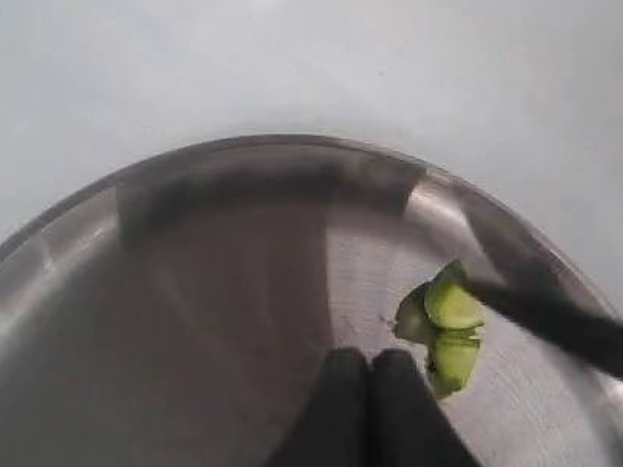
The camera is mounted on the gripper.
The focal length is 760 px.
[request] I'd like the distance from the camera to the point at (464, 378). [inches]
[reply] Around 9.5in
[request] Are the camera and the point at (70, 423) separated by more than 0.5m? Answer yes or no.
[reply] No
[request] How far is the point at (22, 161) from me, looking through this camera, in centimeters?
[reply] Around 21.3cm
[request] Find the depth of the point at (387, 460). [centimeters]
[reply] Around 8.6cm
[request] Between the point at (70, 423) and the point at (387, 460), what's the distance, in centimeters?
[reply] Around 12.3cm
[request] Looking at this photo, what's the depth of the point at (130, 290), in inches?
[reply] Around 8.1in
